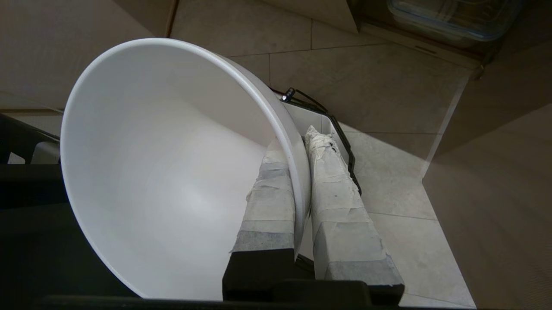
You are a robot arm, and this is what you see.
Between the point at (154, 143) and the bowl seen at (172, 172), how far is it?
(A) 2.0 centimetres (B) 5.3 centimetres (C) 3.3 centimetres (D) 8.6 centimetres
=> A
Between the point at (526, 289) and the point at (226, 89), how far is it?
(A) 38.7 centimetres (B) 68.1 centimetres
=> A
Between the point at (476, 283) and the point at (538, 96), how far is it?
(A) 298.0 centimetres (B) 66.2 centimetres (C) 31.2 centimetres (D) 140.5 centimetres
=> C
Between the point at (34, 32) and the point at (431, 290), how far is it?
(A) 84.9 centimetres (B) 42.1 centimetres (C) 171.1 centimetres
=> C
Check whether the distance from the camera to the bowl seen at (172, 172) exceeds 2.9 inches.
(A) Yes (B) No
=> A
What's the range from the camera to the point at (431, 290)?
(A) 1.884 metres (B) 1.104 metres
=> B
